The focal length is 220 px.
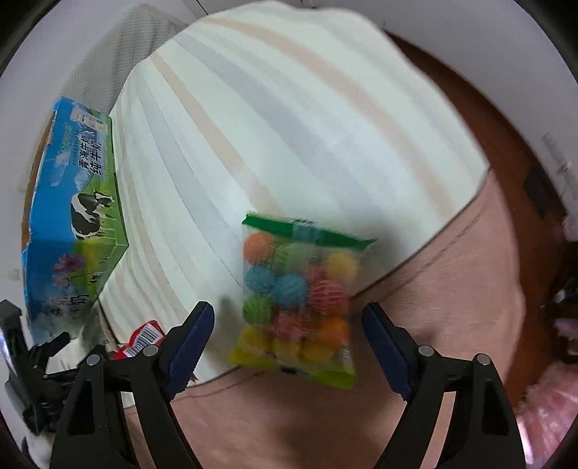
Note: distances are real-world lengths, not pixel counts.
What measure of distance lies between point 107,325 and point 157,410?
238 millimetres

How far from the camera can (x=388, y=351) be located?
0.265ft

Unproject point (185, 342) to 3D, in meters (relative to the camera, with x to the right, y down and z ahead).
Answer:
(-0.043, 0.041, 0.083)

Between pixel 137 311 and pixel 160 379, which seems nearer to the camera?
pixel 160 379

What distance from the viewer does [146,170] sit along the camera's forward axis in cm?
18.2

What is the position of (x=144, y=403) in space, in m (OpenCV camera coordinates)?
(-0.042, 0.047, 0.044)

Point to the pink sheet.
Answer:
[434, 307]

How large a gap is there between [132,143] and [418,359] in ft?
1.031

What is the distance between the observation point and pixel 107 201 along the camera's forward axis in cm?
17.4

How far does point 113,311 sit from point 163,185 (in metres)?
0.157

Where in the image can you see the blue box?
[71, 217]

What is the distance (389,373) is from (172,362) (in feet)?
0.295

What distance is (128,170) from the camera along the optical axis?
19.1cm

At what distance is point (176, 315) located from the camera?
0.521ft

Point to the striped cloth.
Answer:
[289, 127]

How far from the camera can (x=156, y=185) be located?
0.573 ft

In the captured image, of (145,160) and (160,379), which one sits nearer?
(160,379)

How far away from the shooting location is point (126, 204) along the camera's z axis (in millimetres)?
185

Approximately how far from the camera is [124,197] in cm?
18.7
